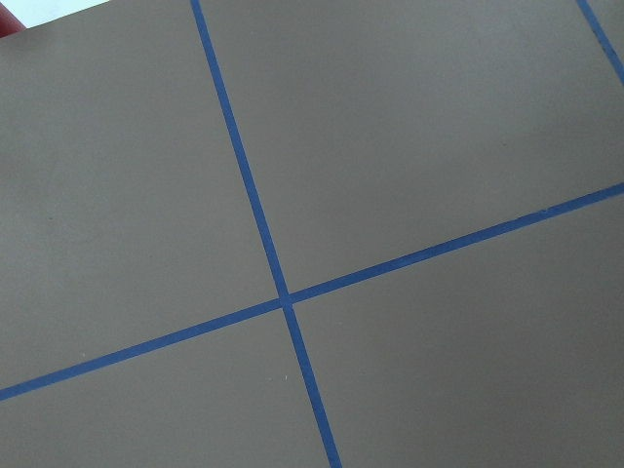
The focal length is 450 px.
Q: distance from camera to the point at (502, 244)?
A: Around 43.3 cm
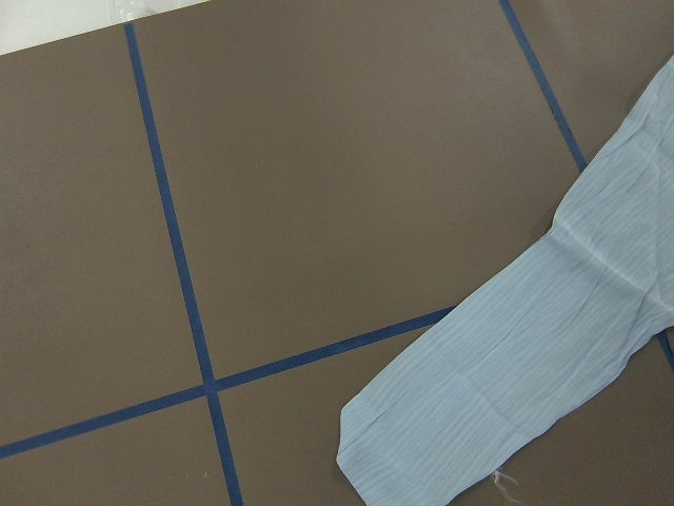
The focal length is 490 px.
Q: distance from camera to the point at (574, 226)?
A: Around 46.6 cm
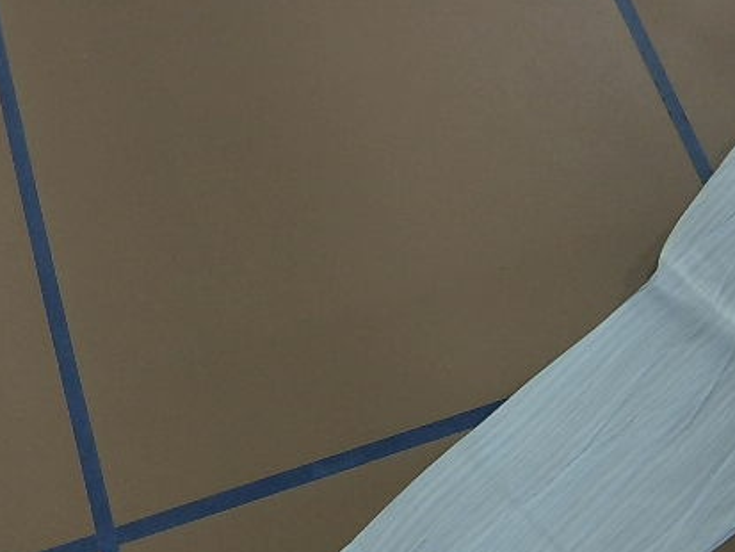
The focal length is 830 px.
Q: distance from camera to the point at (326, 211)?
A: Around 50.6 cm
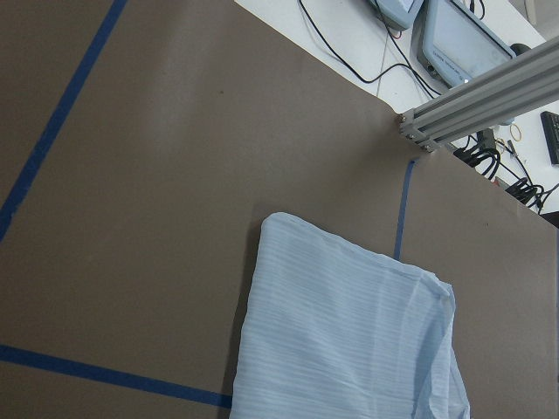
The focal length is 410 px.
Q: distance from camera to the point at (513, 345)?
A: Around 60.9 cm
